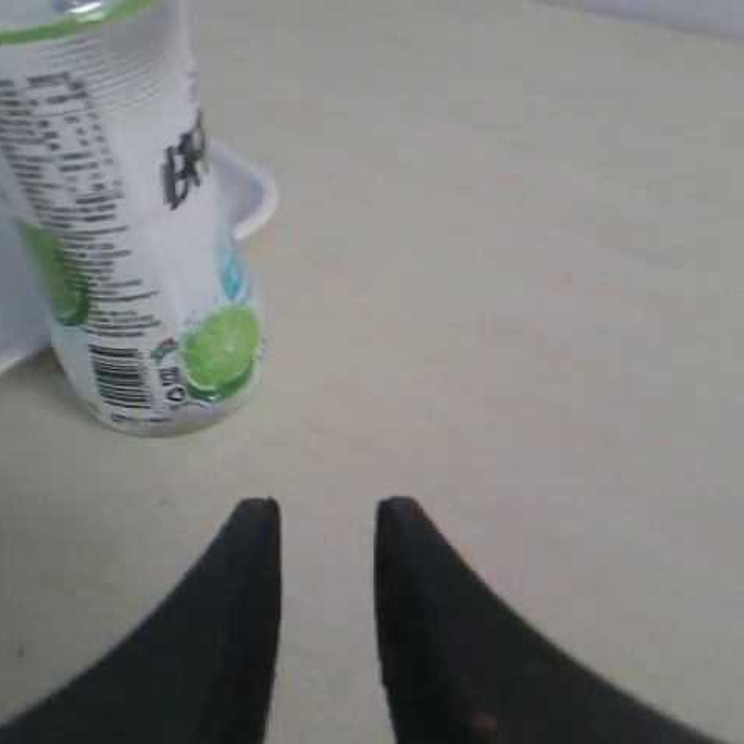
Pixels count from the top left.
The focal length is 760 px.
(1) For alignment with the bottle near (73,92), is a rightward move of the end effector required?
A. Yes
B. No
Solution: B
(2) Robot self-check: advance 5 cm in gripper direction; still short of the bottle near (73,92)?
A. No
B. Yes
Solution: B
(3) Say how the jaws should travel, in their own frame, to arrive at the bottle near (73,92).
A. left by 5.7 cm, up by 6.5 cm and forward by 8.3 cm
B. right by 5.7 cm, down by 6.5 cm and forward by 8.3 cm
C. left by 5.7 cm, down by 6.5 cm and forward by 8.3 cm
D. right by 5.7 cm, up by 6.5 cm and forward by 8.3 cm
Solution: A
